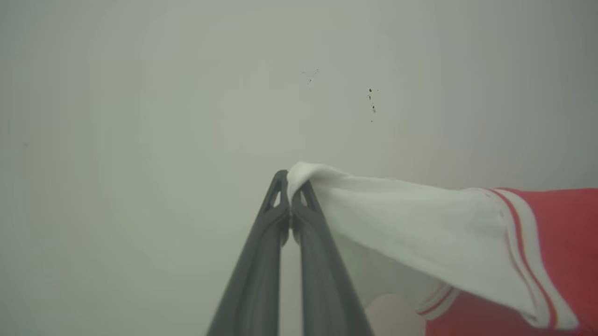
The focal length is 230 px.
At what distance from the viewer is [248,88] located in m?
0.46

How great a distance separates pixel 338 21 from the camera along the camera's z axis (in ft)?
1.57

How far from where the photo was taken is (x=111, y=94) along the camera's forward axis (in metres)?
0.42

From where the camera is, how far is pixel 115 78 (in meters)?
0.43

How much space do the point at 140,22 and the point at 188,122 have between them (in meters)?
0.22

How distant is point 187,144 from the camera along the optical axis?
0.44 meters

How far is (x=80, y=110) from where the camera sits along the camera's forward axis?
413 millimetres

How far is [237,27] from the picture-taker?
0.46m

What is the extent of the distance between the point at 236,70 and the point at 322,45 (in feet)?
0.61

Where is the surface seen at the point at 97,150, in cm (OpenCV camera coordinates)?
(-37.2, -1.9, 41.5)

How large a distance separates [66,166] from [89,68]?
0.626 ft

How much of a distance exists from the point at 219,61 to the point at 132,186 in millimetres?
293

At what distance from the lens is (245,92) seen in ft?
1.50

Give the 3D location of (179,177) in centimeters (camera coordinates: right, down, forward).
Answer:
(-23.3, 3.1, 44.9)

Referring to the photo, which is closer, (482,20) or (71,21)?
(71,21)

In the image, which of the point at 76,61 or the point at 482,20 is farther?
the point at 482,20

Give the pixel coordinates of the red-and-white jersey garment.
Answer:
[421, 224]
